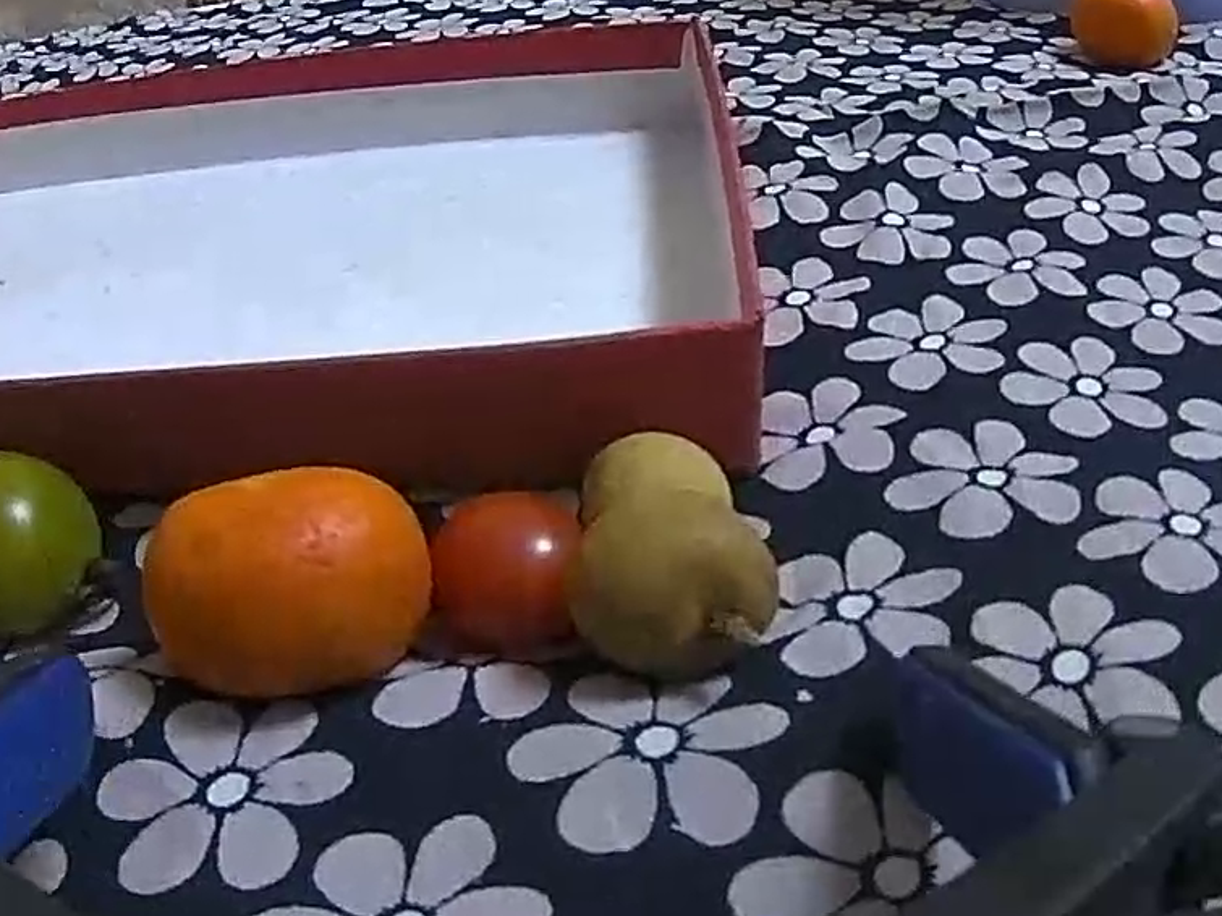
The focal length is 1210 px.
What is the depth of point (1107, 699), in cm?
14.9
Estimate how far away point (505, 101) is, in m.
0.38
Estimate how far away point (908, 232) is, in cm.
29.7
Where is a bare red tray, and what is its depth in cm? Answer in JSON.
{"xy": [136, 418], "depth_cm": 22.5}
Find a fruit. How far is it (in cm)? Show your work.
Pixel: (285, 576)
Opposite edges: (144, 610), (432, 556)
Apparent span = sqrt((432 - 144)^2 + (610 - 556)^2) = 293 px
Real span: about 4.5 cm
Depth = focal length * real span / apparent span = 1210 * 4.5 / 293 = 18.6 cm
